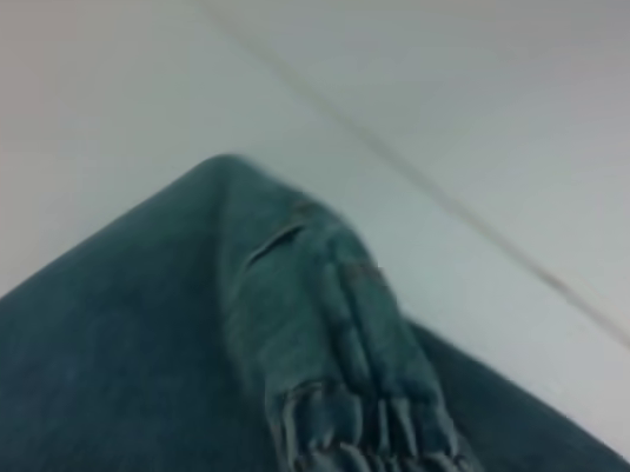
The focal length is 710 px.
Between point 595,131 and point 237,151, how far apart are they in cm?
23.9

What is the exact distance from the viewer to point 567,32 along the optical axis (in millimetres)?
560

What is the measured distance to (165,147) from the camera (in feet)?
1.359

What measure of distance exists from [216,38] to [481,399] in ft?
1.002

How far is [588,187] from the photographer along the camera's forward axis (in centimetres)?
43.8

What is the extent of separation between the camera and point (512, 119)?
1.559 feet

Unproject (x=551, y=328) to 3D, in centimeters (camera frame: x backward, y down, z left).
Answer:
(-36.1, 4.7, -11.9)

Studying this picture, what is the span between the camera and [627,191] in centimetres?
44.1

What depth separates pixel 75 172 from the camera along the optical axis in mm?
392

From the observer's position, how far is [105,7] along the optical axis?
1.646 feet

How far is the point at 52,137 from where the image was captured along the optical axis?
0.408 meters

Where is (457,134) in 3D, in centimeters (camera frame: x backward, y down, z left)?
(-45.6, -6.4, -9.1)

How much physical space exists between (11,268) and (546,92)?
36.4 cm

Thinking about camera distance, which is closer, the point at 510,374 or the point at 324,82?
the point at 510,374

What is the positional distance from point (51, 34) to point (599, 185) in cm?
36.3

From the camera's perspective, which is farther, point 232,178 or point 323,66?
point 323,66

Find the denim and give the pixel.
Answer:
[104, 413]
